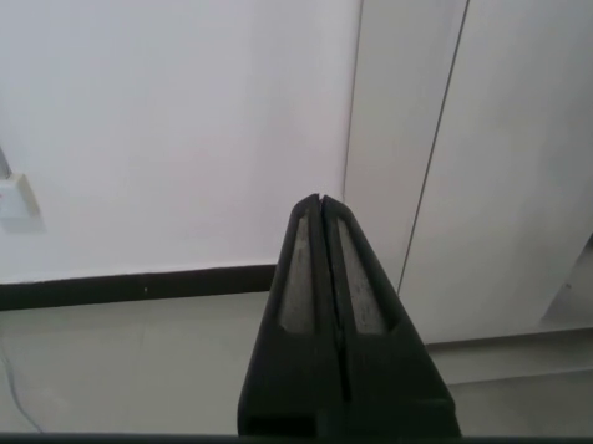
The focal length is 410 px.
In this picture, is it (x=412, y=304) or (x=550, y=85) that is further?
(x=412, y=304)

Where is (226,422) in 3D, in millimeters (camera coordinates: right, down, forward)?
(-89, 251, 503)

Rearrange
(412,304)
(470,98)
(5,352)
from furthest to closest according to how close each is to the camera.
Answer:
(5,352), (412,304), (470,98)

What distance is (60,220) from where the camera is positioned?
53.9 centimetres

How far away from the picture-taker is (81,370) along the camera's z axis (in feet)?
1.79

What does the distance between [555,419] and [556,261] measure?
0.25 meters

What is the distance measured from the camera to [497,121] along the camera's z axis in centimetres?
31.0

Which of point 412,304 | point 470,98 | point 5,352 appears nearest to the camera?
point 470,98

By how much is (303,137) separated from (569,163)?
0.958 ft

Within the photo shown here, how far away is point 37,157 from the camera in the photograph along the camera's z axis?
49.0 centimetres

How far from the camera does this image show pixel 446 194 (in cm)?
34.3

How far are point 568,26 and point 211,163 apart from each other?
391 mm

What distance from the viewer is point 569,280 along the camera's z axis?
0.57 m

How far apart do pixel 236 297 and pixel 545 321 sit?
42.9 centimetres

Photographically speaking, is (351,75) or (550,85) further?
(351,75)

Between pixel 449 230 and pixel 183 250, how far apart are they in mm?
377

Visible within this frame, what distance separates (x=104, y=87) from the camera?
1.505 feet

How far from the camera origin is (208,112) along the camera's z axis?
19.33 inches

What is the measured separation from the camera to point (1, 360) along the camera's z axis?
0.55m

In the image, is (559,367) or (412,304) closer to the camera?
(412,304)

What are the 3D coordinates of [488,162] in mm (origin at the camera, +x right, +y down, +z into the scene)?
(156, -49, 332)

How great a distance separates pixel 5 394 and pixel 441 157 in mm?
602

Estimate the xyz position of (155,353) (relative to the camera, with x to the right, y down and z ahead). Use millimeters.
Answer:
(-200, 187, 567)
